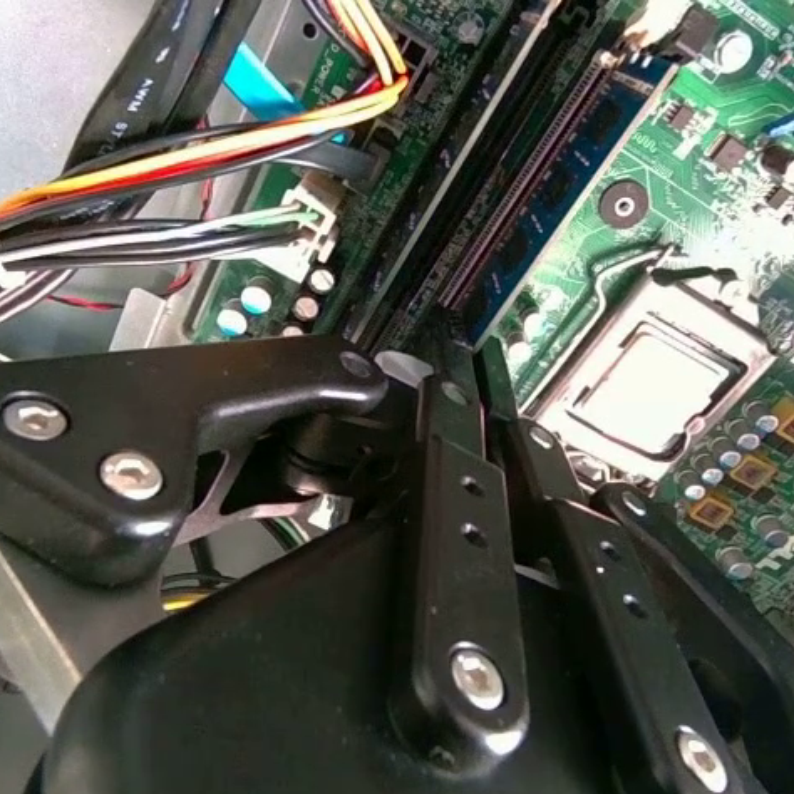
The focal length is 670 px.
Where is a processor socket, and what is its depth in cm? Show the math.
Pixel: (645, 386)
Opposite edges: (583, 451), (719, 307)
Span in pixels = √((719 - 583)² + (451 - 307)²) = 198 px
Actual span ≈ 5.4 cm
Distance from the camera = focal length × actual span / span in pixels = 670 × 5.4 / 198 = 18.3 cm
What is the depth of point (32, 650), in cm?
6.7
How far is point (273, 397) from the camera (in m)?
0.100
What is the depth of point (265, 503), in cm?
11.5
